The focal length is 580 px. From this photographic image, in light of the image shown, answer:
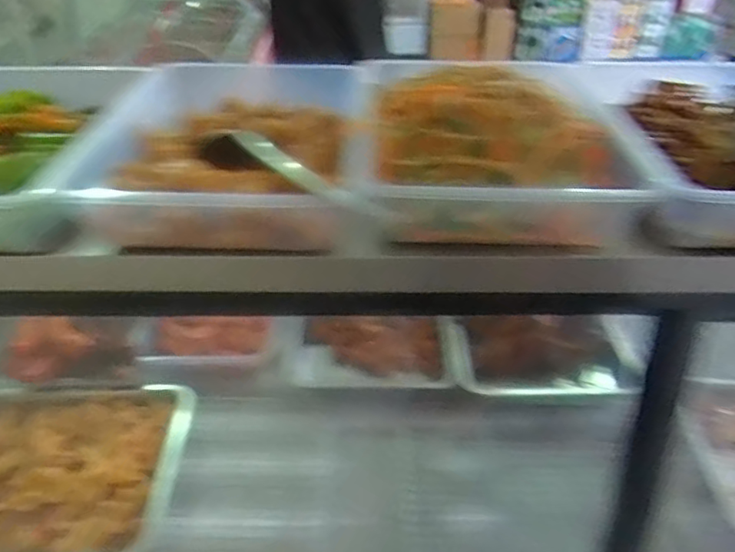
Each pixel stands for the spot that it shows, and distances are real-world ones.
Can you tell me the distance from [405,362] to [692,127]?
63.4 centimetres

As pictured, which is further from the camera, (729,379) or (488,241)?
(729,379)

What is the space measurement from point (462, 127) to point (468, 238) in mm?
96

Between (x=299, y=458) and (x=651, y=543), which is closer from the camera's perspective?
(x=651, y=543)

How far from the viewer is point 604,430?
35.63 inches

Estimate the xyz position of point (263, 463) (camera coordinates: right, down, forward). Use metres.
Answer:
(-0.159, 0.284, 0.886)

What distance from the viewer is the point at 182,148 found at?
1.779 feet

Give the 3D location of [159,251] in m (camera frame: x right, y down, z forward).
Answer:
(-0.173, -0.020, 0.486)

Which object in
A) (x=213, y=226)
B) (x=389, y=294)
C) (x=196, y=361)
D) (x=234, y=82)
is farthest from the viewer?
(x=196, y=361)

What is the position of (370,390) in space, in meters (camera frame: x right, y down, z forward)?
(0.005, 0.188, 0.965)

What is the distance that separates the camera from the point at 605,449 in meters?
0.88

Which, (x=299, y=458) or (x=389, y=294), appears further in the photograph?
(x=299, y=458)

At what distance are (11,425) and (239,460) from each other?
0.36m

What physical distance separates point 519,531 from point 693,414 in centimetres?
33.7

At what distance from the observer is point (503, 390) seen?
36.53 inches

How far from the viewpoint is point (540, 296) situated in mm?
501

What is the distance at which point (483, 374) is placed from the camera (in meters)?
1.02

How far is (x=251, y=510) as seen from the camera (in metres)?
0.82

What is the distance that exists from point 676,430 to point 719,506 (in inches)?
4.52

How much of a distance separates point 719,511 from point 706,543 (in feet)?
0.18

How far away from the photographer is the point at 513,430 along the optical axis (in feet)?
3.02

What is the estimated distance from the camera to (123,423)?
0.88m

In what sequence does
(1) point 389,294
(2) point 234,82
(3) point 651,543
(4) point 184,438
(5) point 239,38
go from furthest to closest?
(5) point 239,38, (4) point 184,438, (3) point 651,543, (2) point 234,82, (1) point 389,294
